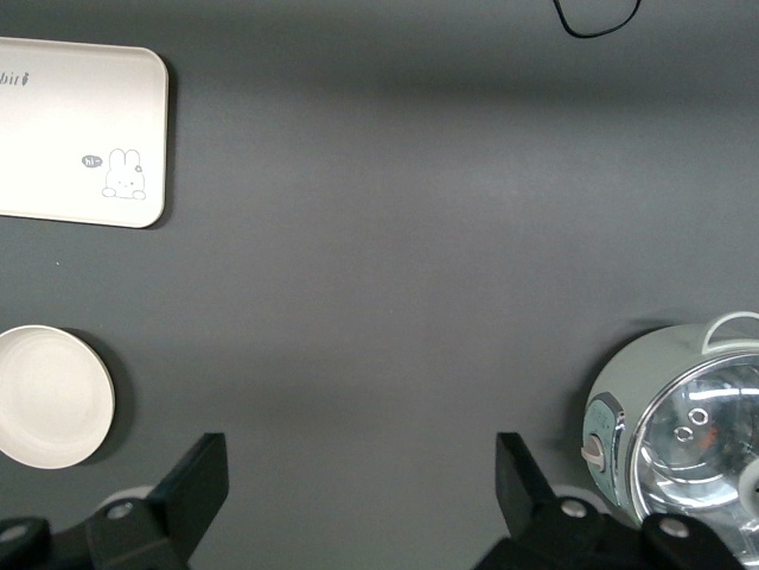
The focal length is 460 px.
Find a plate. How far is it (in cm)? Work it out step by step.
Position in the image: (56, 388)
Opposite edges: (57, 329), (57, 468)
Size in pixels = 468 - 329 = 139 px
Real size ≈ 19.4 cm
Distance = focal length · real size / size in pixels = 460 · 19.4 / 139 = 64.2 cm
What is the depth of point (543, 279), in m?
0.571
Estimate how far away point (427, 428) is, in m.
0.604
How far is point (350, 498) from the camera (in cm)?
62.4
